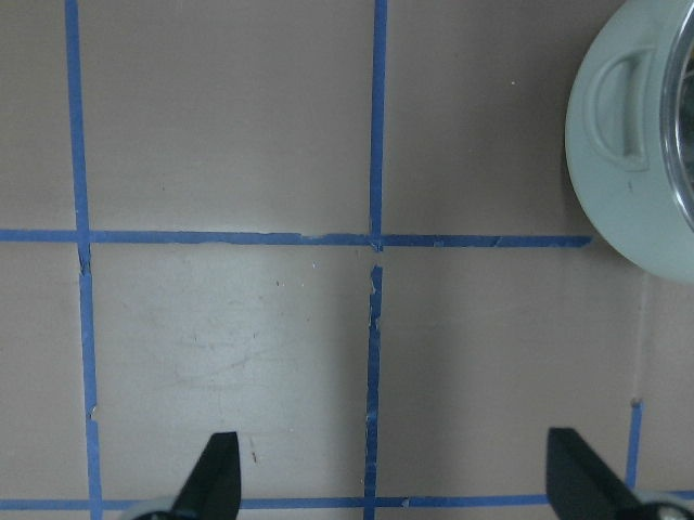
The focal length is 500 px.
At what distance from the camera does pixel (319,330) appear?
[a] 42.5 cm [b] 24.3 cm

a

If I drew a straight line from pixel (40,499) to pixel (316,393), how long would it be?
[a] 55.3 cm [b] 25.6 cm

b

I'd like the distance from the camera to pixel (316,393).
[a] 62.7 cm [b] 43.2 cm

b

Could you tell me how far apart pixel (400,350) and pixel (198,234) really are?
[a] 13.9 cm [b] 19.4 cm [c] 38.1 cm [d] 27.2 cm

b

